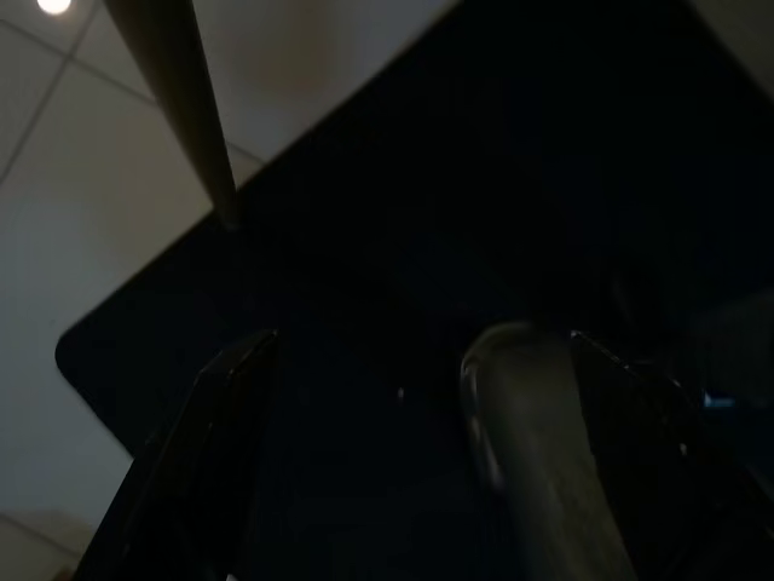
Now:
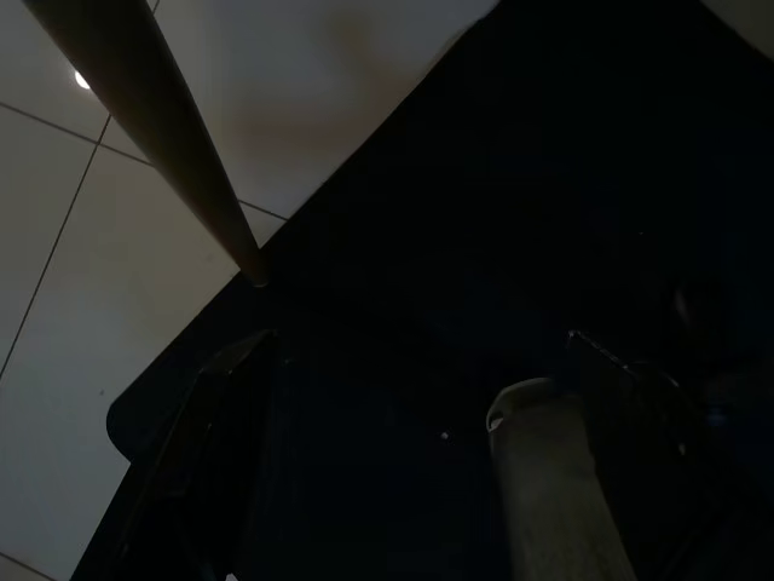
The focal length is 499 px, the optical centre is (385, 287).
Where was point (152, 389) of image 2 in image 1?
[109, 323]
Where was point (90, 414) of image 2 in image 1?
[38, 343]
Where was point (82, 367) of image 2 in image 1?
[33, 293]
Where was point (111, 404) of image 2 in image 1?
[61, 337]
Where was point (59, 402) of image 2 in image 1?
[5, 327]
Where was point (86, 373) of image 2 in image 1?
[37, 300]
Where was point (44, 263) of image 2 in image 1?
out of view
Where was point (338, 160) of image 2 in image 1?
[325, 109]
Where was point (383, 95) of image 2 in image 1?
[378, 48]
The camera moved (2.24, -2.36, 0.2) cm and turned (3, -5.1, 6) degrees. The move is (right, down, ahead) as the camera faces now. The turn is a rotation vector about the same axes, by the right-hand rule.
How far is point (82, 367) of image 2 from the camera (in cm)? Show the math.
Match in image 1: (33, 293)
Lens distortion: small
Corrected for the turn = (33, 293) rotated by (-3, 5.1, -6) degrees = (98, 351)
Parallax in x = 98 − 82 = 16 px
Pixels from centre = 98 − 385 = -287 px
Depth = (focal length × move right − pixels from centre × move ahead) / parallax = (499 × 2.24 − (-287) × 0.2) / 16 = (1117.76 − (-57.4)) / 16 = 1175.16 / 16 = 73.4 cm
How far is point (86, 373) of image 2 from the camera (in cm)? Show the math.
Match in image 1: (37, 300)
Lens distortion: small
Corrected for the turn = (37, 300) rotated by (-3, 5.1, -6) degrees = (102, 357)
Parallax in x = 102 − 86 = 16 px
Pixels from centre = 102 − 385 = -283 px
Depth = (focal length × move right − pixels from centre × move ahead) / parallax = (499 × 2.24 − (-283) × 0.2) / 16 = (1117.76 − (-56.6)) / 16 = 1174.36 / 16 = 73.4 cm
